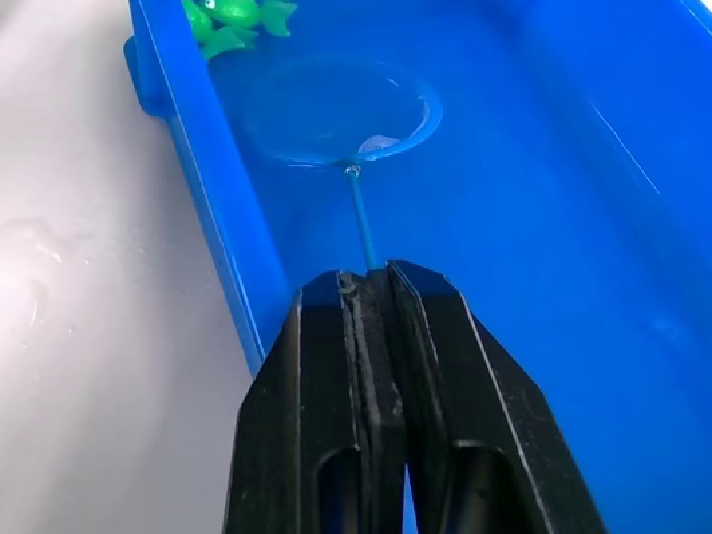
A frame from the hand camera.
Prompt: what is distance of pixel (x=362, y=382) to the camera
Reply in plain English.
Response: Somewhere near 6.4 cm.

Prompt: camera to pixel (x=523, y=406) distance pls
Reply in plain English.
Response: Roughly 6.2 cm.

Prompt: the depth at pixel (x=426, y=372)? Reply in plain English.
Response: 6.4 cm or so.

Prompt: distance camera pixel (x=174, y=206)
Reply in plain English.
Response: That's 20.0 cm.

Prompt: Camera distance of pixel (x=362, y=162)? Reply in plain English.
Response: Depth: 20.0 cm.

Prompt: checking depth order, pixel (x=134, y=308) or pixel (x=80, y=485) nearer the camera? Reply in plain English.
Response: Pixel (x=80, y=485) is the nearer one.

